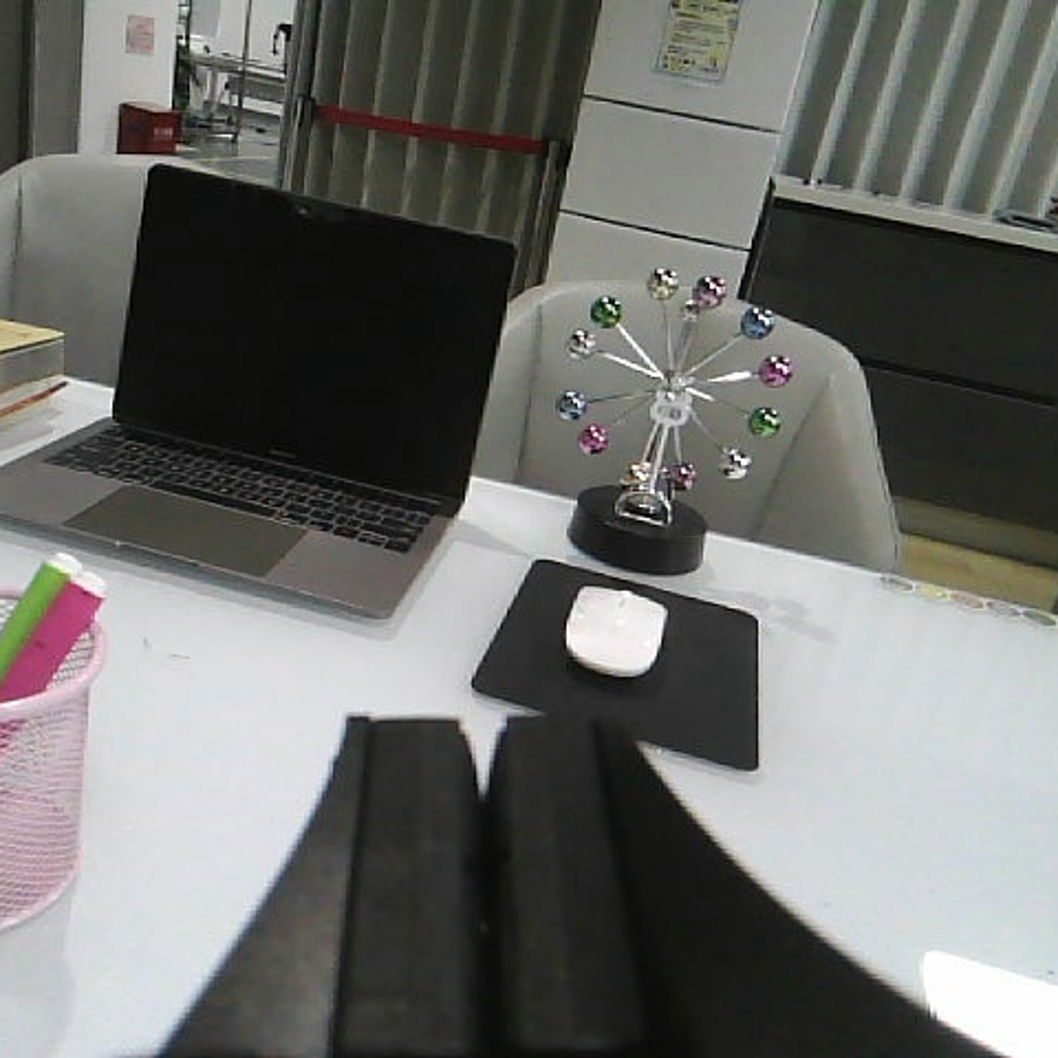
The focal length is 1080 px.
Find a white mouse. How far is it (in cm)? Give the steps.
Position in the image: (611, 627)
Edge pixels: (567, 620), (661, 643)
Size in the image = sqrt((661 - 567)^2 + (643 - 620)^2) = 97 px
Physical size ≈ 5.8 cm
Depth = focal length * physical size / size in the image = 1080 * 5.8 / 97 = 64.6 cm
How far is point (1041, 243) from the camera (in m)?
3.07
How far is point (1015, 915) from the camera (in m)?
0.51
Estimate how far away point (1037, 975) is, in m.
0.47
